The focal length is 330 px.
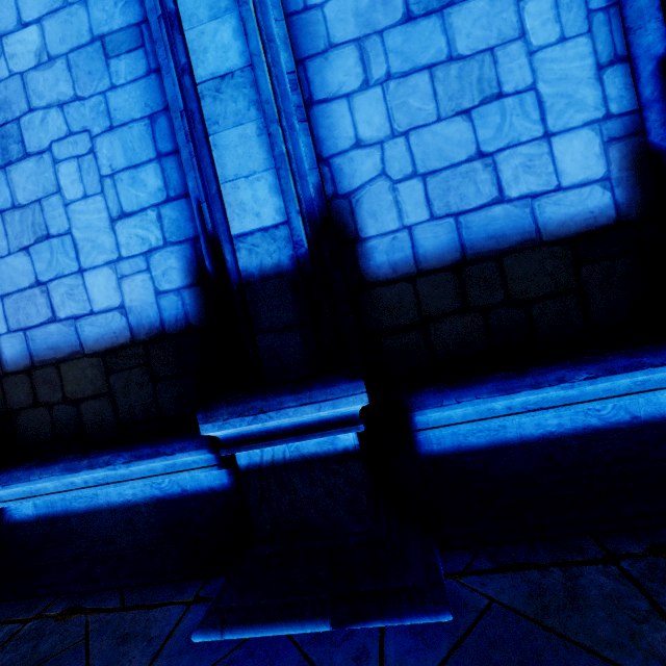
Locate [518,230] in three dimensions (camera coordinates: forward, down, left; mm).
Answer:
(2244, -691, -1252)

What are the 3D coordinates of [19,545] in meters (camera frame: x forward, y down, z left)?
(2.75, 1.76, 2.59)

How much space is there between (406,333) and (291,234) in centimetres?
104

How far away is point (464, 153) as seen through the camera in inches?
89.3

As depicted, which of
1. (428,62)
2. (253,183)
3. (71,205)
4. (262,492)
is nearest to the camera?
(262,492)

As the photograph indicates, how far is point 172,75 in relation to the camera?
233 cm

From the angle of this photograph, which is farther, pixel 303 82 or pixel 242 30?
pixel 303 82

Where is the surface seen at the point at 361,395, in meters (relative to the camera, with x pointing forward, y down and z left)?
(1.75, 0.33, -0.15)

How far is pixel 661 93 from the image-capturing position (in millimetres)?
2014

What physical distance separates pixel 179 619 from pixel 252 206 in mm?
2539

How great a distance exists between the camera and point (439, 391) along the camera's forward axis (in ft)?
6.72

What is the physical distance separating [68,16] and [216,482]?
3829 millimetres

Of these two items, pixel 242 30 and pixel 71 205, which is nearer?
pixel 242 30

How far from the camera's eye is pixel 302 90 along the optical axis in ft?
7.85

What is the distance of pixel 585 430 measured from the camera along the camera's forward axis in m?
2.08

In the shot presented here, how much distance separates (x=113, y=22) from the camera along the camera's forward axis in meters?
2.58

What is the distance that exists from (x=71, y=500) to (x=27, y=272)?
6.29ft

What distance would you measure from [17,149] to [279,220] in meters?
2.51

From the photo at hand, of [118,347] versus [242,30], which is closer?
[242,30]

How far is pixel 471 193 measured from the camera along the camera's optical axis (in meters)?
2.27

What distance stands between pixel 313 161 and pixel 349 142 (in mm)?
367

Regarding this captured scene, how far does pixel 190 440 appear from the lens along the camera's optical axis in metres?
2.30

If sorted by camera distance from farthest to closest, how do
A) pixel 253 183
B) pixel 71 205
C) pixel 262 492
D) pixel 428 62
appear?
pixel 71 205, pixel 428 62, pixel 253 183, pixel 262 492
